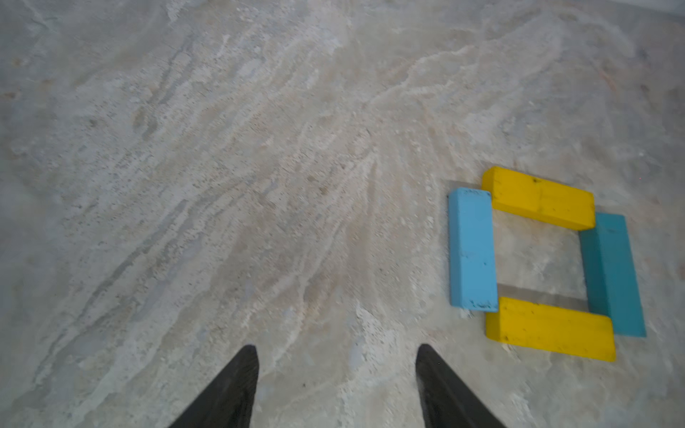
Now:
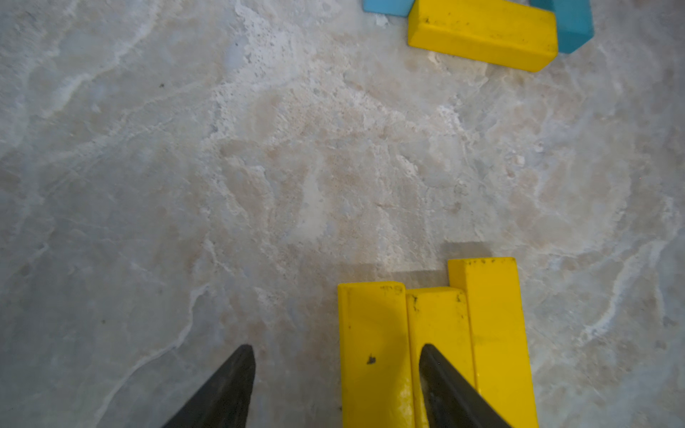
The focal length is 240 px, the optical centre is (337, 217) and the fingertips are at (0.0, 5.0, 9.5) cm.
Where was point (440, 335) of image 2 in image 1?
out of view
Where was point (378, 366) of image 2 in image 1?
out of view
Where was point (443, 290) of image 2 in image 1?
out of view
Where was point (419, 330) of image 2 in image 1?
out of view
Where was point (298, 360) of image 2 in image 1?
out of view
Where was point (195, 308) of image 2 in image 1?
out of view
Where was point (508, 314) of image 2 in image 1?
out of view
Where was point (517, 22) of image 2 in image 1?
[579, 332]
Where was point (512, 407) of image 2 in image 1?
out of view
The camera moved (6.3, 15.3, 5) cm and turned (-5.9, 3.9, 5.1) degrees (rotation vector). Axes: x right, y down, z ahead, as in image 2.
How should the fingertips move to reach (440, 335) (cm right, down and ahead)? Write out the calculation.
In image 1: out of view, so can't triangulate
Depth by eye ~ 11.0 cm
Right of the camera ~ 4.7 cm
Down from the camera ~ 5.0 cm
From the fingertips = (right, down, depth) - fingertips = (4.7, 5.0, 11.0) - (0.0, 5.0, 9.5) = (4.7, 0.0, 1.5) cm
Would closing now pinch that exact spot? maybe
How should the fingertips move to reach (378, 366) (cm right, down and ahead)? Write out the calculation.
In image 1: out of view, so can't triangulate
Depth by eye ~ 10.4 cm
Right of the camera ~ 1.8 cm
Down from the camera ~ 6.0 cm
From the fingertips = (right, down, depth) - fingertips = (1.8, 6.0, 10.4) - (0.0, 5.0, 9.5) = (1.8, 1.0, 0.9) cm
Would closing now pinch that exact spot? maybe
